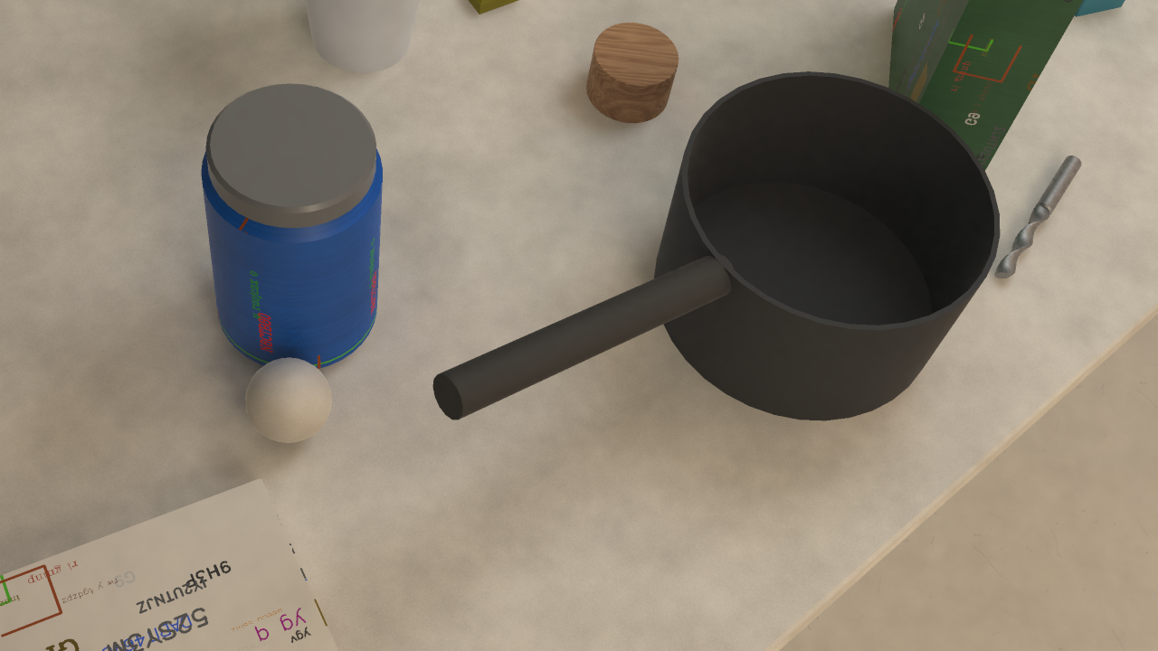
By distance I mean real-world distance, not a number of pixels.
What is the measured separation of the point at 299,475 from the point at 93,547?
10.6cm

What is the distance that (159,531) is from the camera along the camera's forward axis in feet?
2.31

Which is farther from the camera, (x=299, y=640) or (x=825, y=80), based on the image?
(x=825, y=80)

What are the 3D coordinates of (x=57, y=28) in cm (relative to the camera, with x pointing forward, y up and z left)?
(89.0, 17.7, 31.1)

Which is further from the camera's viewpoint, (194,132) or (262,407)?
(194,132)

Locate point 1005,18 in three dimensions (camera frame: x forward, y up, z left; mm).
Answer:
(793, 163, -227)

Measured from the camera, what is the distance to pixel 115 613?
68.0cm

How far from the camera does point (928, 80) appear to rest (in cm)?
84.3

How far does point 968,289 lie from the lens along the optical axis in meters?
0.78

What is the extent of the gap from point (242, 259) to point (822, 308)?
1.088ft

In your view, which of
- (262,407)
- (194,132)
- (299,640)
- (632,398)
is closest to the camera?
(299,640)

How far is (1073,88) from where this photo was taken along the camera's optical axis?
0.98 meters

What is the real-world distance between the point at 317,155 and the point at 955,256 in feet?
1.19

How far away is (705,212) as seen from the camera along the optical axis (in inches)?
34.44

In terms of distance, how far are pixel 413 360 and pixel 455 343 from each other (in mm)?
25

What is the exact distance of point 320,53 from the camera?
90.3 centimetres

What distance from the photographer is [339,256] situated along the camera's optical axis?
0.70 meters

